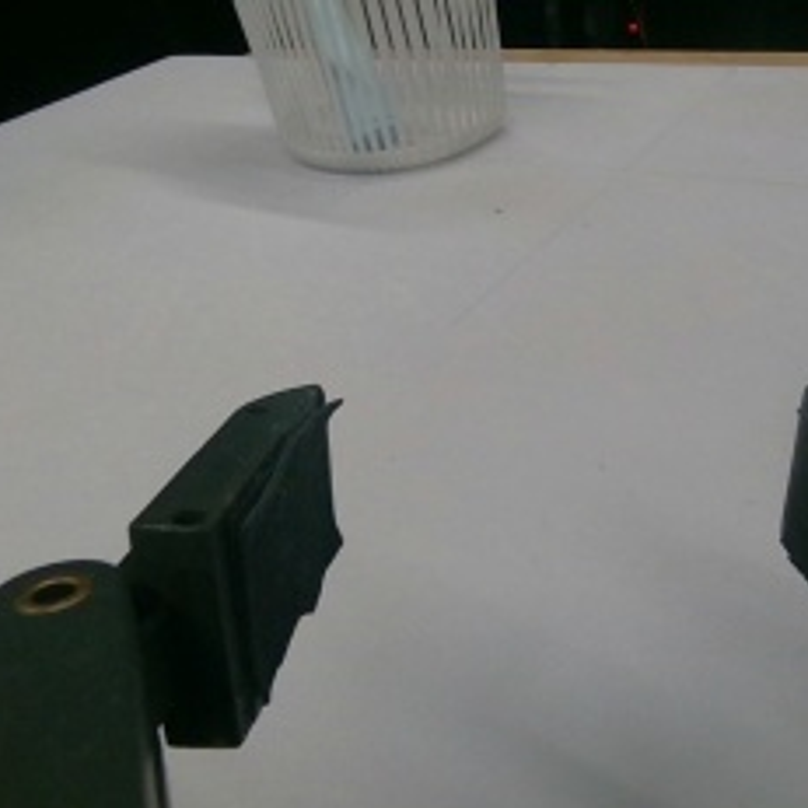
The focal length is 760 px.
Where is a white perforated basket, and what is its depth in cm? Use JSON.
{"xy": [379, 68], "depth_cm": 33.1}
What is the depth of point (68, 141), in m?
0.503
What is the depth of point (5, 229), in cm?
39.1
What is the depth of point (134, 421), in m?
0.238
